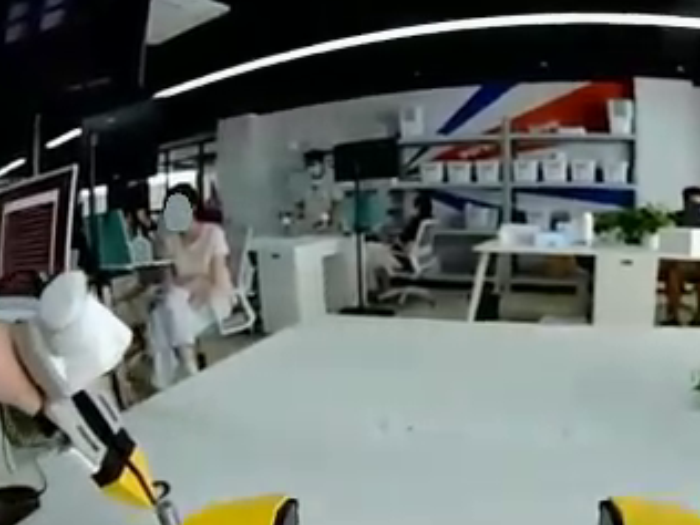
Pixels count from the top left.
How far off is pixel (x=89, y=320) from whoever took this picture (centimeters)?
28.7 centimeters
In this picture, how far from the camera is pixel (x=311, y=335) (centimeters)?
114.1 centimeters
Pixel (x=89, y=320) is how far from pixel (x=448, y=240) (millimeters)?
5491 millimeters
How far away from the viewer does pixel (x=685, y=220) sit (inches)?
110.4 inches
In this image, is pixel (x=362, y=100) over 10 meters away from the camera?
no
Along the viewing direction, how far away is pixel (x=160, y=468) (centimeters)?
53.9 centimeters
